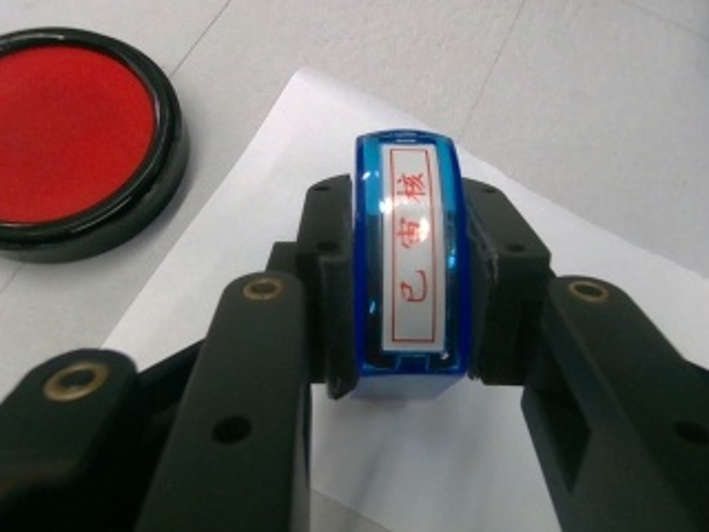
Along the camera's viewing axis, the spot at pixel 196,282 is 13.0 cm out.
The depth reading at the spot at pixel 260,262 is 13.3 cm.
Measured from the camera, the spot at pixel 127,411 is 6.0 cm away.
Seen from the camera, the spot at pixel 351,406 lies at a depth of 12.2 cm.
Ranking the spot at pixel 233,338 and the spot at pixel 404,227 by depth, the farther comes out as the spot at pixel 404,227.
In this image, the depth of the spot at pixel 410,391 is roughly 10.4 cm.
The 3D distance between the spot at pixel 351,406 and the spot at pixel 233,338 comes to 6.2 cm.
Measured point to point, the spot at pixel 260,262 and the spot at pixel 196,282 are 1.8 cm apart.
